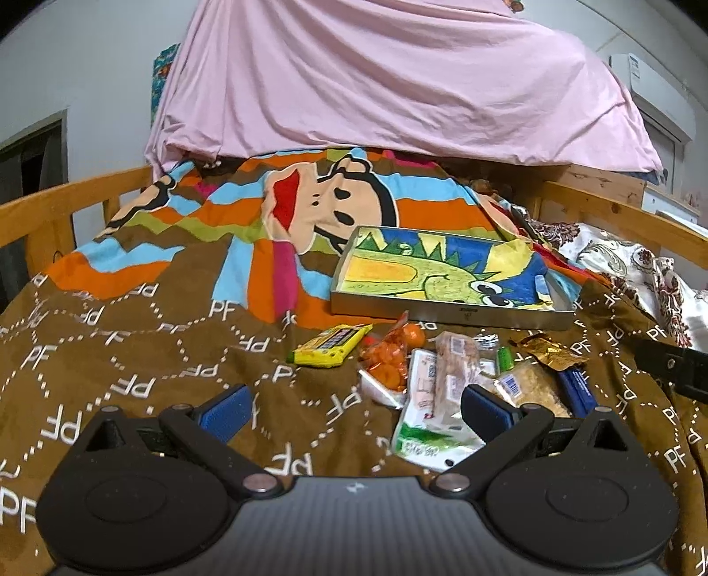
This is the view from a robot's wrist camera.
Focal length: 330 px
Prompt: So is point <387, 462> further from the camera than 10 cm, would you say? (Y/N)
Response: Y.

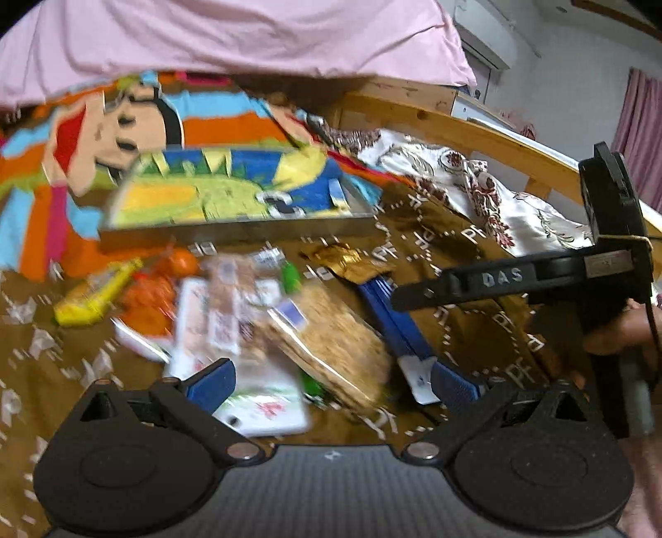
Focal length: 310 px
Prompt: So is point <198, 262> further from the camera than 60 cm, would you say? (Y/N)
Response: N.

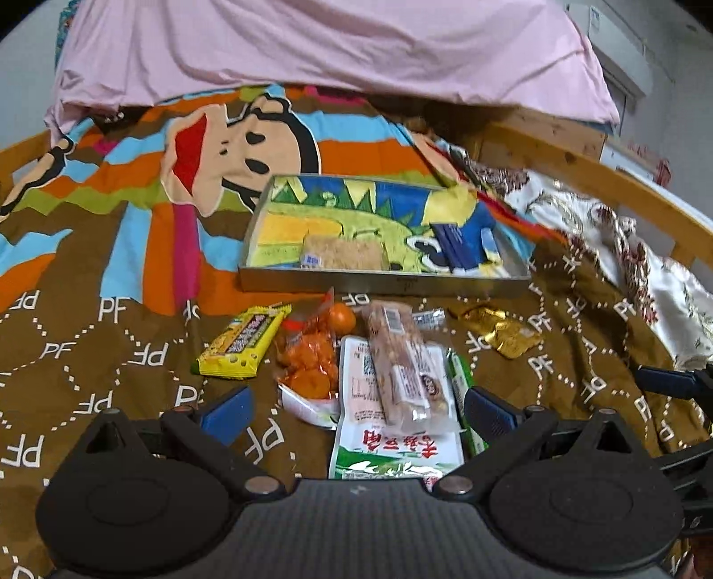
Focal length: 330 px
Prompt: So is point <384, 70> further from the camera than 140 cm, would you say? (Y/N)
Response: N.

